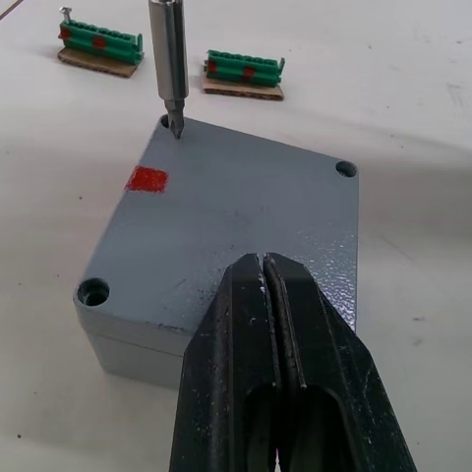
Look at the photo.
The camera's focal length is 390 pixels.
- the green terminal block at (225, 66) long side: 4.6 cm
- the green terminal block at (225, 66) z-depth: 23.3 cm
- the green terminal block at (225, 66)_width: 1.6 cm
